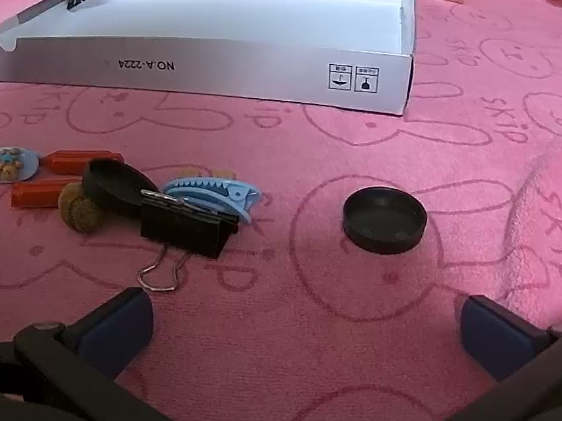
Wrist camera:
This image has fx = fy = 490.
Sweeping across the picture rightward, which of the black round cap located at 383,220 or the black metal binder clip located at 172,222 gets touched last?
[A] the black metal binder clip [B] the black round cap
[B] the black round cap
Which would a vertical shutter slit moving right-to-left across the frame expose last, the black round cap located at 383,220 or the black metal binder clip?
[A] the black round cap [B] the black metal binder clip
[B] the black metal binder clip
